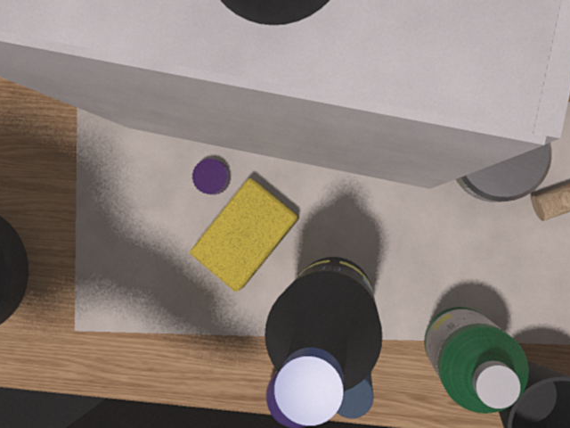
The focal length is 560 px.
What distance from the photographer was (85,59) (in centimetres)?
23.9

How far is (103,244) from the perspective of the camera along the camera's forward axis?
1.871ft

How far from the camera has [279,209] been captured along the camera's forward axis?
1.695ft

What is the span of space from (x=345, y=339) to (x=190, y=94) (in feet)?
0.505

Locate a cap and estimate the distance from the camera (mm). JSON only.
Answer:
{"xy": [211, 176], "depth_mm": 539}

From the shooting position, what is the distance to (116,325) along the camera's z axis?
1.864ft

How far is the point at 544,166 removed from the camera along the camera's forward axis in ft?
1.588

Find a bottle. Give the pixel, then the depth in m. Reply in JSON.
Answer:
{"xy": [322, 338], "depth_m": 0.282}

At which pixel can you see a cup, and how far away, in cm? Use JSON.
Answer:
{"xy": [559, 403], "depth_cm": 50.5}

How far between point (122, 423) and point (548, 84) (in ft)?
3.445

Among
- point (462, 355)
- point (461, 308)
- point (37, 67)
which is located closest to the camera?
point (37, 67)

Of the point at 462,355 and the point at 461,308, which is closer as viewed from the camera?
the point at 462,355

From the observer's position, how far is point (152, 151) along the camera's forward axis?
0.565 metres

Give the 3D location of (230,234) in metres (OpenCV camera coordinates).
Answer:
(-0.051, 0.019, 0.522)

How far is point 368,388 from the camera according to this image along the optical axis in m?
0.462

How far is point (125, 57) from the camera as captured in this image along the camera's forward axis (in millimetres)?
232

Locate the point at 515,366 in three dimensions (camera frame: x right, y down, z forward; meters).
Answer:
(0.171, 0.113, 0.408)

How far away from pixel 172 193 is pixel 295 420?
35.7cm

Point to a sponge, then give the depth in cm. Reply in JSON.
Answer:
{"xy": [244, 234], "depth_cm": 52.0}

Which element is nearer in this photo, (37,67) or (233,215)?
(37,67)

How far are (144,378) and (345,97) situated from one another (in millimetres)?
438
